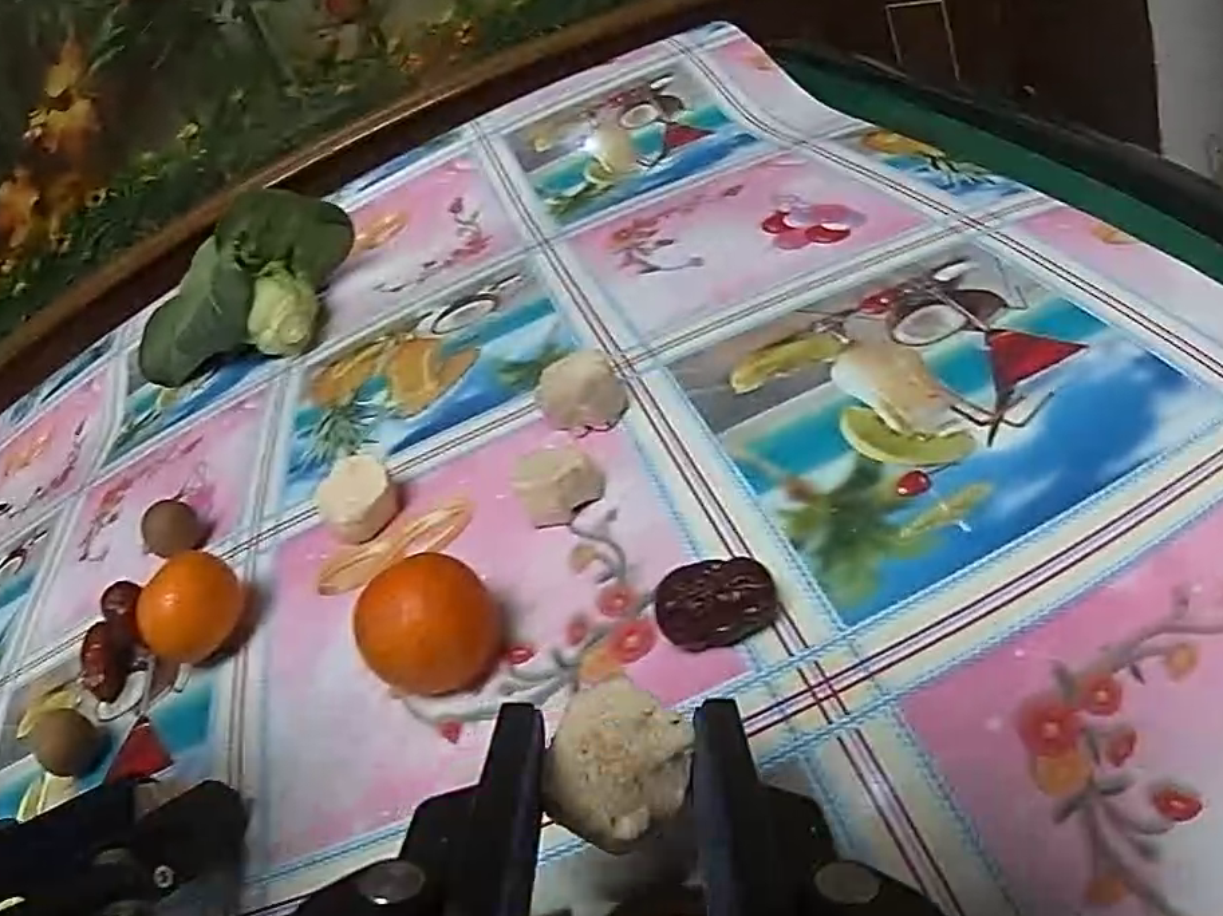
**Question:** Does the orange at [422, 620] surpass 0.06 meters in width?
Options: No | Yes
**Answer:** No

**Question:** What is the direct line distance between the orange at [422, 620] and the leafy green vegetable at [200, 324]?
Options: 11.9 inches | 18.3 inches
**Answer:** 11.9 inches

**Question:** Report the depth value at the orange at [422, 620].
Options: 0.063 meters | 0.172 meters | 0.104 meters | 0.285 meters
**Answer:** 0.172 meters

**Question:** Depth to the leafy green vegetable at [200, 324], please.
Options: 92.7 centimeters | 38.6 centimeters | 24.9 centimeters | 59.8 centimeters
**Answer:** 38.6 centimeters

